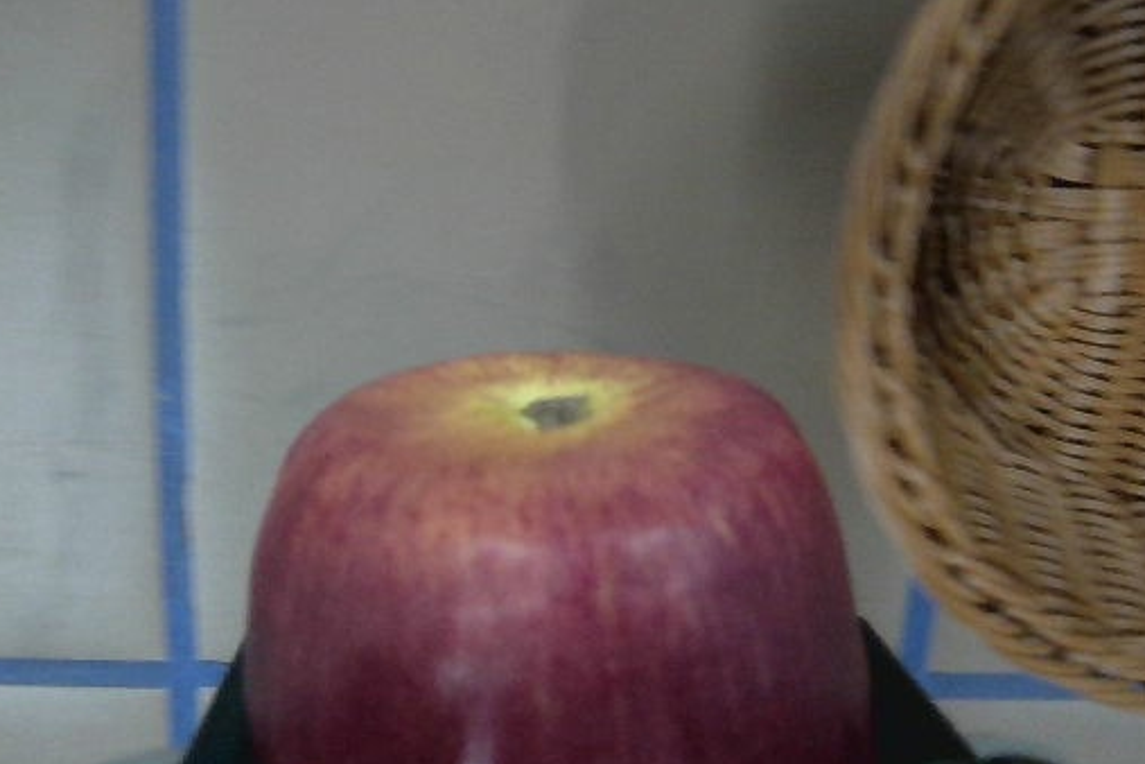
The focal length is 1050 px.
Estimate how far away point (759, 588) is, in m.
0.12
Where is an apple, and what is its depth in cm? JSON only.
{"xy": [552, 588], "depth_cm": 11.1}
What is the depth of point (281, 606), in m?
0.12
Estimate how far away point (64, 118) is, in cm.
29.3
